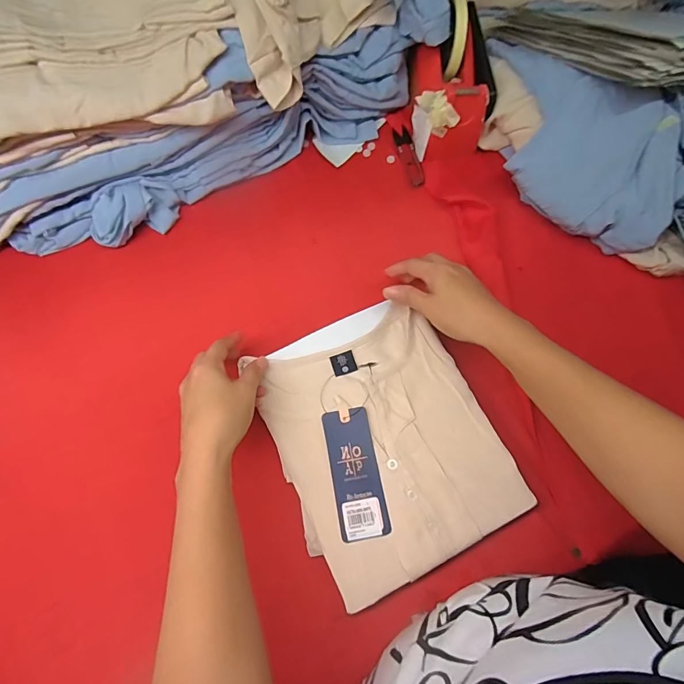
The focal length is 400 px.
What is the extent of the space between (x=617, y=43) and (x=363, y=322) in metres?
0.44

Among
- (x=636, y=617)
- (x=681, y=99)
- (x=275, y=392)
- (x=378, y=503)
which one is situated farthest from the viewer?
(x=681, y=99)

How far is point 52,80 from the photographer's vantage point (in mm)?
391

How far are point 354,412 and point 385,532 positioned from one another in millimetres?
114

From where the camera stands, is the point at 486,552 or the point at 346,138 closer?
the point at 486,552

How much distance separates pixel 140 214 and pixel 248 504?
1.195ft

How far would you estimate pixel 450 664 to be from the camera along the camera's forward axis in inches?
10.25

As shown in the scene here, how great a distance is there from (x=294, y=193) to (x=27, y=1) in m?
0.32

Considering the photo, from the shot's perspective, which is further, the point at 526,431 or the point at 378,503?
the point at 526,431

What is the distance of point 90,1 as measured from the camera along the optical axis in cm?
40.7

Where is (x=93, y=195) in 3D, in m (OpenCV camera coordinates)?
(-0.298, -0.177, 0.481)

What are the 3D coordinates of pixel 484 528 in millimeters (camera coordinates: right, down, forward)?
(135, 176, 377)

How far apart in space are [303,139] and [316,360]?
0.32 meters

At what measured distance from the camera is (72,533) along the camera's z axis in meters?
0.44

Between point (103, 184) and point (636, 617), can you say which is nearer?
point (636, 617)

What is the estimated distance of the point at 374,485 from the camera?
382 millimetres

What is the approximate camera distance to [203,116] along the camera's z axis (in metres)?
0.44

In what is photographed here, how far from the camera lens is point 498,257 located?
0.48 m

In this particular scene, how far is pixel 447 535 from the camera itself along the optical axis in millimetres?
370

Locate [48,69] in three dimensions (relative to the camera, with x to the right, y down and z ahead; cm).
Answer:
(-28.6, -26.6, 39.1)

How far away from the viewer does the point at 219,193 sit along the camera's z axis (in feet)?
1.76

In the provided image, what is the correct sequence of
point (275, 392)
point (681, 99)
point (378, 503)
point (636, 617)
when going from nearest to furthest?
point (636, 617) < point (378, 503) < point (275, 392) < point (681, 99)

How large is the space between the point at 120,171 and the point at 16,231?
0.495 ft
